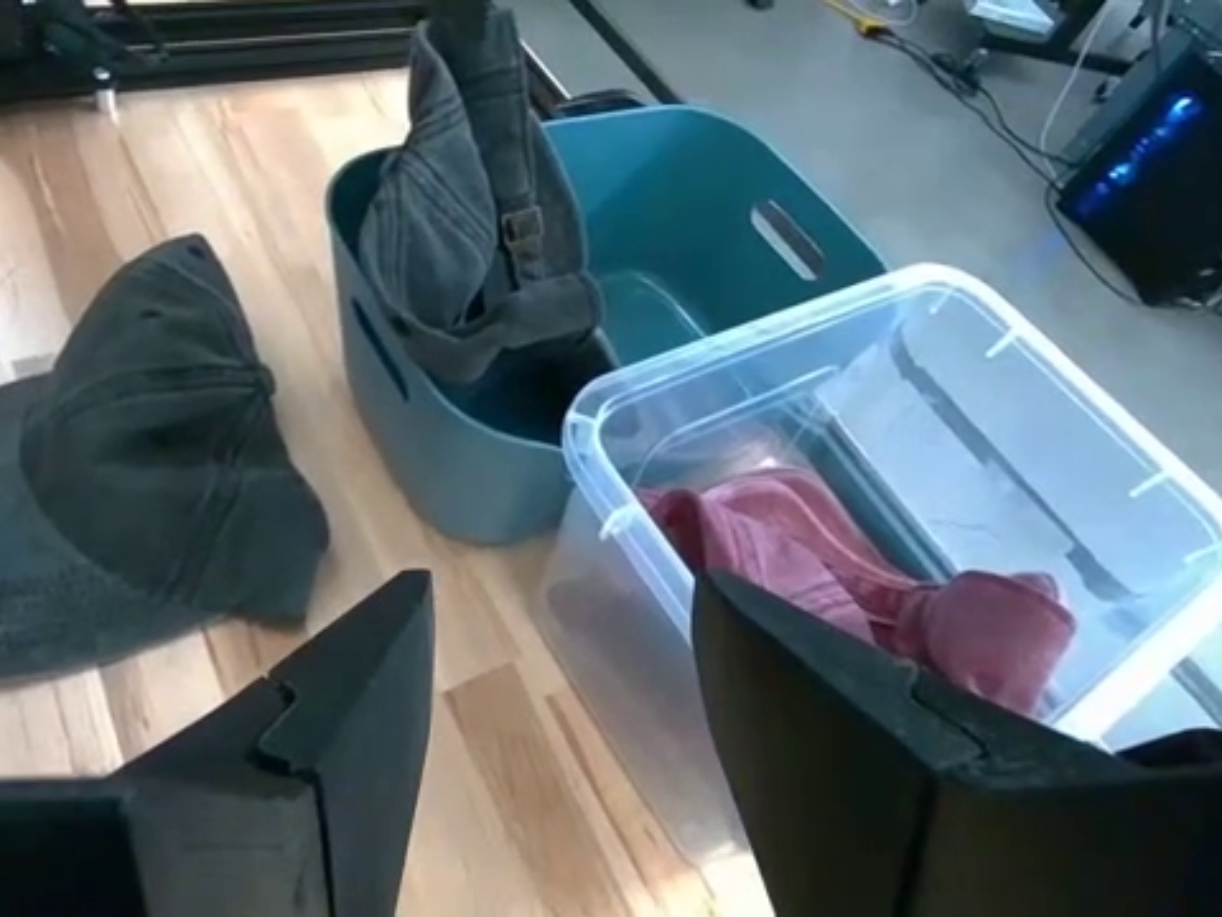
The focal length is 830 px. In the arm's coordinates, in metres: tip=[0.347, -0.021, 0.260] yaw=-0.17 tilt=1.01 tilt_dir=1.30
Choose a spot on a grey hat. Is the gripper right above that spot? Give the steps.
Grey hat: pixel (479, 281)
Going straight down, the gripper lands at: (419, 913)
Error right in the image ≈ 0.002 m
Error up in the image ≈ 0.219 m
Image right, in the arm's axes = (cos(yaw), sin(yaw)) = (cos(-0.17), sin(-0.17)) = (0.986, -0.169)
Image up, in the arm's axes = (-sin(yaw), cos(yaw)) = (0.169, 0.986)
Move = error right × image right + error up × image up = 0.002 × (0.986, -0.169) + 0.219 × (0.169, 0.986) = (0.039, 0.216) m
Goal = tip + move = (0.347, -0.021) + (0.039, 0.216) = (0.386, 0.195) m
Distance to move = √(0.039² + 0.216²) = 0.219 m
Lined up (within 0.02 m)? 0.219 ≥ 0.02, so no
